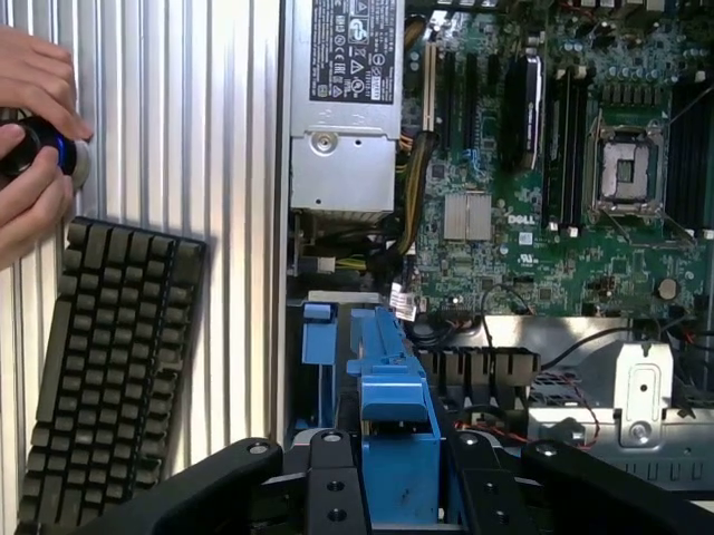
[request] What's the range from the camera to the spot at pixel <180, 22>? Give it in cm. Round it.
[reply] 42
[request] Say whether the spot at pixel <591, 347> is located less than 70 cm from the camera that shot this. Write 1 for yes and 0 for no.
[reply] 1
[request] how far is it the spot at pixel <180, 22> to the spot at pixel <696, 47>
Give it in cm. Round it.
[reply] 50
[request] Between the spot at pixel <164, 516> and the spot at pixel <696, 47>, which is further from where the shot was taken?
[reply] spot at pixel <696, 47>
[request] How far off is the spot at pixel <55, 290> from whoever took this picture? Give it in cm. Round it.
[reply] 43
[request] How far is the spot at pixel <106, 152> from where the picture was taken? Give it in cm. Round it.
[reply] 42
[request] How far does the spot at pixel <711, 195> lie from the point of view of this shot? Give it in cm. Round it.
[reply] 43
